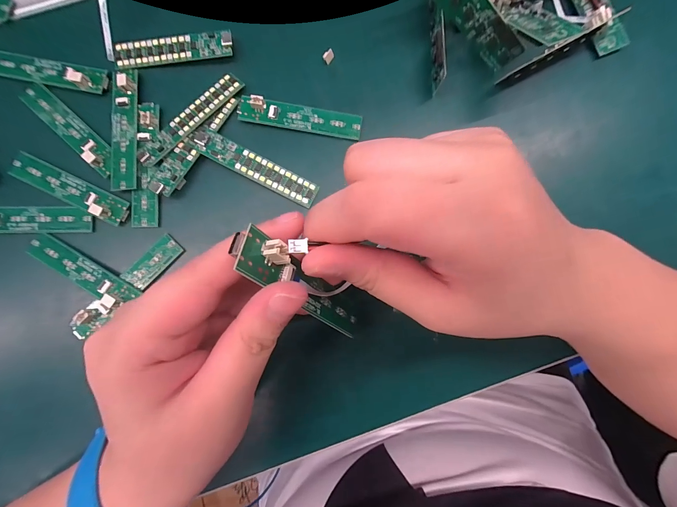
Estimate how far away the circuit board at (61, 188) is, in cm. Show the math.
Opposite edges: (12, 161), (127, 216)
True size ≈ 8.2 cm
Size in the image = √((127 − 12)² + (216 − 161)²) = 127 px
Focal length ≈ 300 px
Distance from the camera = focal length × true size ÷ size in the image = 300 × 8.2 ÷ 127 = 19.4 cm
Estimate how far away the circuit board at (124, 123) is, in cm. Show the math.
Opposite edges: (124, 71), (124, 191)
True size ≈ 7.8 cm
Size in the image = 191 − 71 = 120 px
Distance from the camera = focal length × true size ÷ size in the image = 300 × 7.8 ÷ 120 = 19.5 cm
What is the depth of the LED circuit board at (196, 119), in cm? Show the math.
Opposite edges: (138, 160), (239, 80)
True size ≈ 8.6 cm
Size in the image = √((239 − 138)² + (160 − 80)²) = 129 px
Distance from the camera = focal length × true size ÷ size in the image = 300 × 8.6 ÷ 129 = 20.0 cm
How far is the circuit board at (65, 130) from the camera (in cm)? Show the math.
Opposite edges: (26, 87), (110, 168)
True size ≈ 7.7 cm
Size in the image = √((110 − 26)² + (168 − 87)²) = 117 px
Distance from the camera = focal length × true size ÷ size in the image = 300 × 7.7 ÷ 117 = 19.7 cm
